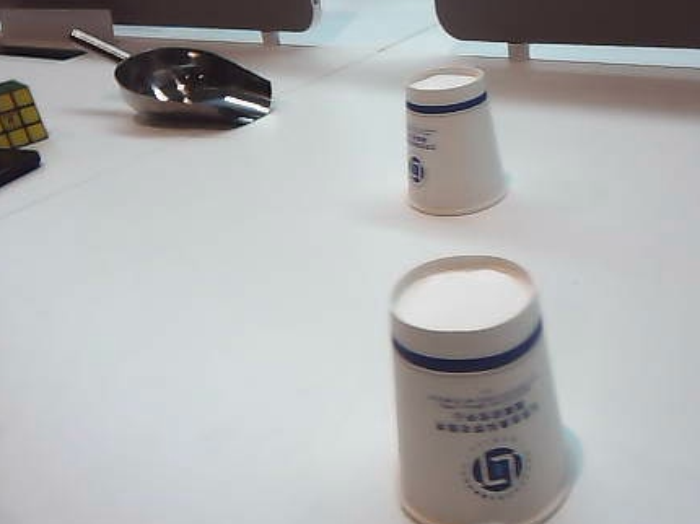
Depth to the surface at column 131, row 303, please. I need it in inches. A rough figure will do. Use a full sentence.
The camera is separated from the surface at column 131, row 303 by 19 in.

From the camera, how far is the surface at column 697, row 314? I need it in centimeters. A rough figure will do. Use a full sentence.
The estimated depth of the surface at column 697, row 314 from the camera is 37 cm.

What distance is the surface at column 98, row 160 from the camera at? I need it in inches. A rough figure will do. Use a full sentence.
The distance from the camera to the surface at column 98, row 160 is 29 in.

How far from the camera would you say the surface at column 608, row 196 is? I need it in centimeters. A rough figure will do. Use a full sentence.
The camera is separated from the surface at column 608, row 196 by 50 cm.

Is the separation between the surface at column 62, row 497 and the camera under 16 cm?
No

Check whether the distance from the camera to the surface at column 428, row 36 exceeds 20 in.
Yes

